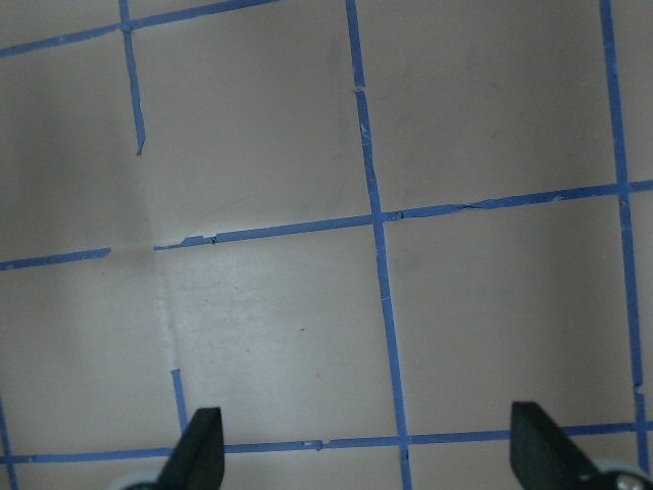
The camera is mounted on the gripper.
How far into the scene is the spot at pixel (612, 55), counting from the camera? 44.1 cm
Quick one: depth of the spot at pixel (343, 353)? 50.3 cm
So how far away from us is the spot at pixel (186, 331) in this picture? 52.6 cm
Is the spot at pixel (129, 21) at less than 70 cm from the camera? yep
